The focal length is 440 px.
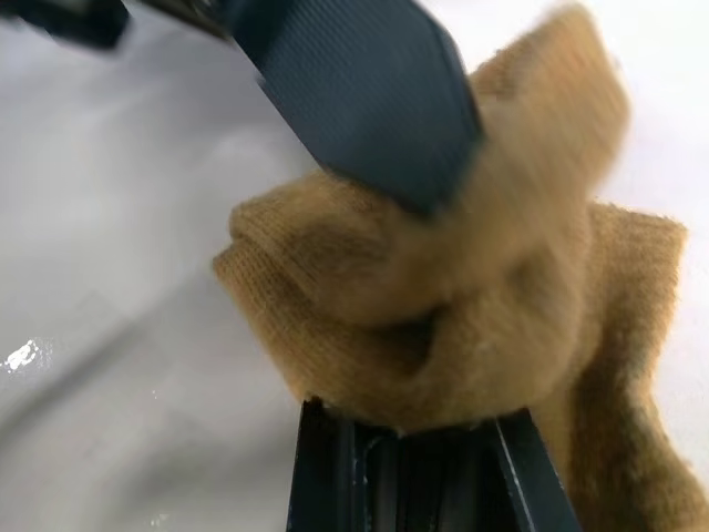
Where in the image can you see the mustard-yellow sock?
(442, 323)

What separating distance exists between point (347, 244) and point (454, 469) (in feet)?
0.12

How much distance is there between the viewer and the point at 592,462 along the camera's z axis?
0.243 ft

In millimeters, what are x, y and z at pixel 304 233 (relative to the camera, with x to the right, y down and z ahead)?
(-7, -5, 73)

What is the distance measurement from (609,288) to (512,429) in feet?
0.13

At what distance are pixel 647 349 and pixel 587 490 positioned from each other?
0.085ft

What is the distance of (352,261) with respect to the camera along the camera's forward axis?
68mm

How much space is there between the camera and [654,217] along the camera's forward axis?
8.6cm

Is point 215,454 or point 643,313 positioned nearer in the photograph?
point 643,313

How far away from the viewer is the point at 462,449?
0.200ft

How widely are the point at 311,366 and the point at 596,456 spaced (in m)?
0.05

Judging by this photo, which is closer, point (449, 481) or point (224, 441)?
point (449, 481)

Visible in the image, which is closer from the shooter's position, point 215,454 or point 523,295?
point 523,295

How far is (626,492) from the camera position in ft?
0.22

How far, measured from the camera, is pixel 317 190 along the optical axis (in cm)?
7.8

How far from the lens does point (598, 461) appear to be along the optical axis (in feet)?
0.24

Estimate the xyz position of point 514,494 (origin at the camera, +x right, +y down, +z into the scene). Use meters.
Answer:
(0.021, 0.029, 0.055)

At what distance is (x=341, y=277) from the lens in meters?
0.07
